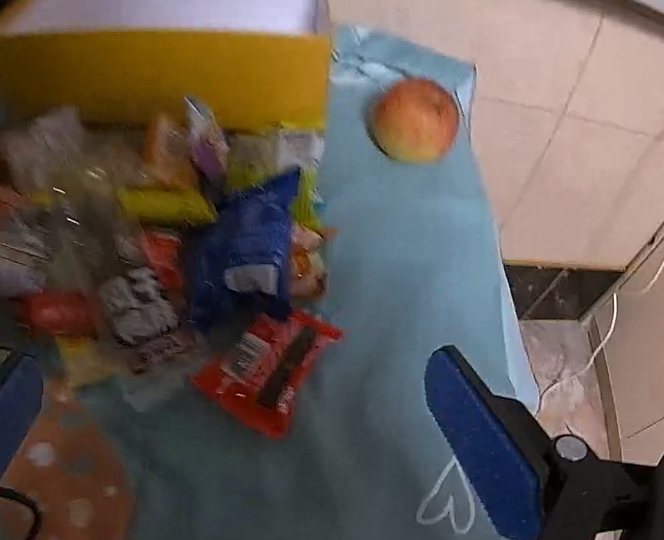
For the apple @ [416, 120] and the red packet @ [267, 369], which is farther from the camera? Answer: The apple.
Roughly how far is the apple @ [416, 120] from point [587, 169] in the actual scene? Answer: About 0.589 m.
Let me know the depth of the blue bag @ [242, 256]. Answer: About 0.275 m.
Camera distance of point [162, 387]? Answer: About 0.249 m.
